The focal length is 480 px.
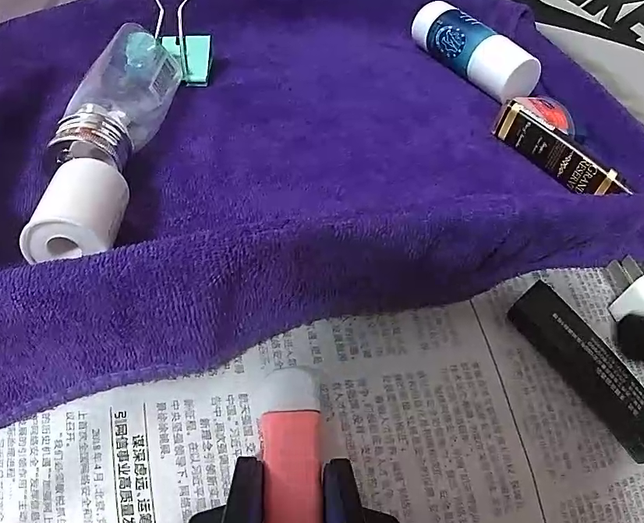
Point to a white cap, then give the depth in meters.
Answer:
(291, 390), 0.135 meters

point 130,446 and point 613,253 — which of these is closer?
point 130,446

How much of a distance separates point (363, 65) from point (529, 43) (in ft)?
0.396

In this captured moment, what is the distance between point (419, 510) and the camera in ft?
0.384

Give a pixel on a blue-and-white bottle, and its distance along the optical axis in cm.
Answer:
[474, 49], 24.1 cm

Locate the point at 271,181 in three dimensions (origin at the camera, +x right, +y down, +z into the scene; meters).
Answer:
(-0.019, -0.031, 0.182)

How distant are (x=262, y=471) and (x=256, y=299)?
46mm

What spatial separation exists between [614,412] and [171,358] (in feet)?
0.479

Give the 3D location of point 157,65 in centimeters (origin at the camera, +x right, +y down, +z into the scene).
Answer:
(-6.8, -8.7, 18.7)

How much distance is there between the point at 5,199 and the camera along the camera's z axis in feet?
0.520

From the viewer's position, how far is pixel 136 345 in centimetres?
12.3

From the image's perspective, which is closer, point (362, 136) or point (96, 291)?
point (96, 291)

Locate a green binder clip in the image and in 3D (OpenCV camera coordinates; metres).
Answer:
(189, 53), at (-0.062, -0.105, 0.215)

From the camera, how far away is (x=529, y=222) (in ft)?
0.484

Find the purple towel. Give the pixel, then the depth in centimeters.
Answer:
(299, 201), 17.7 centimeters

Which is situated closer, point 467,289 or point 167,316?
point 167,316

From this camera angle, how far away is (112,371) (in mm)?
124

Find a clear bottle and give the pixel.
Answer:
(100, 139)

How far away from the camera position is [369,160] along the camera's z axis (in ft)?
0.649

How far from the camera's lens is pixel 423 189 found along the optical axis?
19.3 cm

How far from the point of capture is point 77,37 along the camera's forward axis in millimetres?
221

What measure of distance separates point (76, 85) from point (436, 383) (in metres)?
0.219
